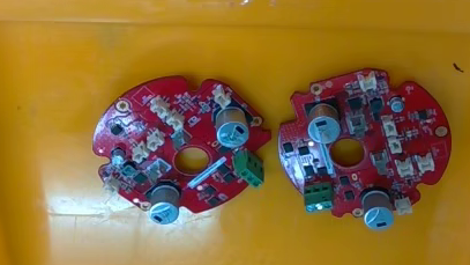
1. Does a 20 cm opening suffice to grasp the circuit board at [407, 137] across its width? Yes or no?
yes
2. From this vantage point, how far off is the circuit board at [407, 137]?
approx. 24 cm
